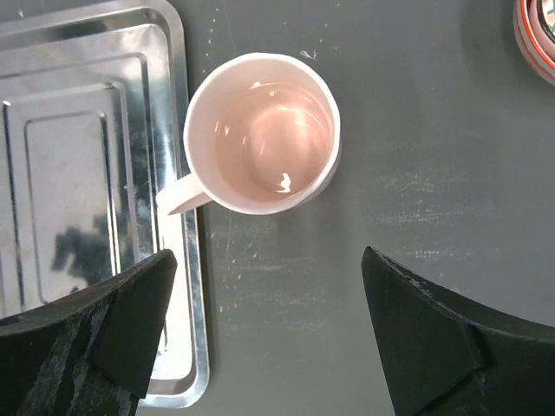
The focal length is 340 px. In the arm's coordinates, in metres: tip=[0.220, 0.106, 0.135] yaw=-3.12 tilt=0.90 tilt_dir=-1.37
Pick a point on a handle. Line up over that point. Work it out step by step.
Handle: pixel (184, 195)
Going straight down, the gripper lands at: (305, 237)
Offset right in the picture ≈ -0.062 m
Offset up in the picture ≈ 0.029 m
Picture right, in the arm's axes = (cos(yaw), sin(yaw)) = (cos(-3.12), sin(-3.12)) = (-1.000, -0.022)
Picture up, in the arm's axes = (-sin(yaw), cos(yaw)) = (0.022, -1.000)
Move = offset right * picture right + offset up * picture up = -0.062 * (-1.000, -0.022) + 0.029 * (0.022, -1.000) = (0.063, -0.028) m
New position = tip + move = (0.220, 0.106) + (0.063, -0.028) = (0.283, 0.078) m
Distance to move = sqrt(0.063^2 + (-0.028)^2) = 0.069 m
Lined up before moving (within 0.02 m)? 0.069 >= 0.02, so no
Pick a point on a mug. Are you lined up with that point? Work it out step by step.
Mug: pixel (263, 143)
Going straight down, the gripper lands at: (305, 237)
Offset right in the picture ≈ -0.032 m
Offset up in the picture ≈ 0.074 m
Picture right, in the arm's axes = (cos(yaw), sin(yaw)) = (cos(-3.12), sin(-3.12)) = (-1.000, -0.022)
Picture up, in the arm's axes = (-sin(yaw), cos(yaw)) = (0.022, -1.000)
Move = offset right * picture right + offset up * picture up = -0.032 * (-1.000, -0.022) + 0.074 * (0.022, -1.000) = (0.034, -0.073) m
New position = tip + move = (0.220, 0.106) + (0.034, -0.073) = (0.254, 0.033) m
Distance to move = sqrt(0.034^2 + (-0.073)^2) = 0.081 m
Lined up (within 0.02 m)? 0.081 >= 0.02, so no
